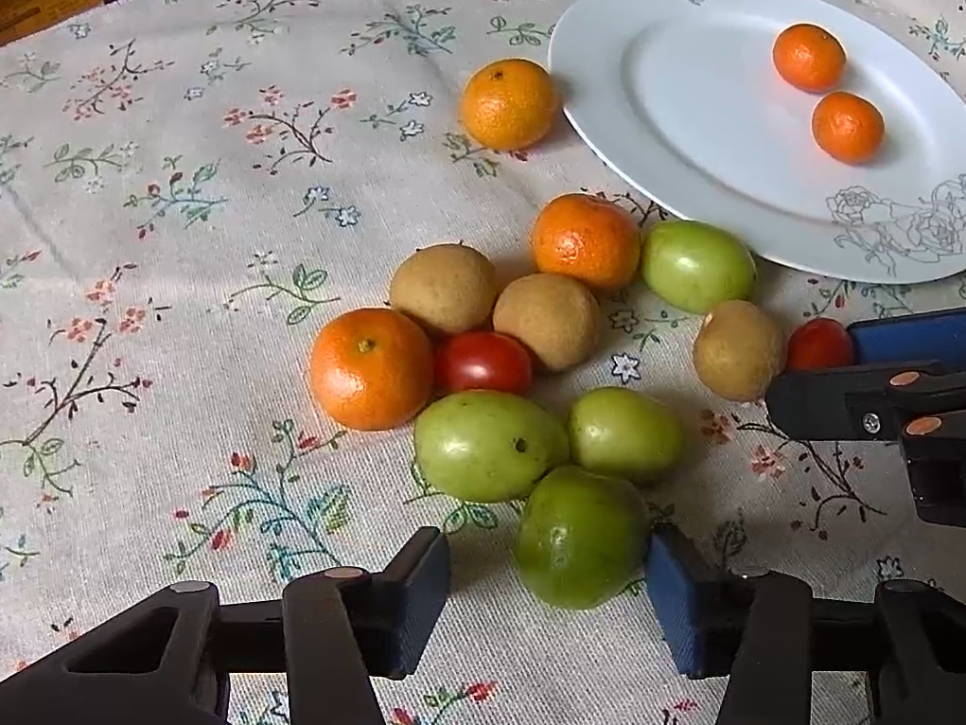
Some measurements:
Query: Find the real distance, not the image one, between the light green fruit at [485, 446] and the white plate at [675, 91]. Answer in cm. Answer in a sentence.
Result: Measured in 3D, the distance from the light green fruit at [485, 446] to the white plate at [675, 91] is 18.4 cm.
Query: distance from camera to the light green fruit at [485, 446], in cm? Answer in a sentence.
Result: The distance from the camera to the light green fruit at [485, 446] is 15.9 cm.
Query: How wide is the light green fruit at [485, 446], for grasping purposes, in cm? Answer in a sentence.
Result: The width of the light green fruit at [485, 446] is 3.5 cm.
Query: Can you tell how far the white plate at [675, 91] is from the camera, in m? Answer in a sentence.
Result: The white plate at [675, 91] lies at roughly 0.270 m from the camera.
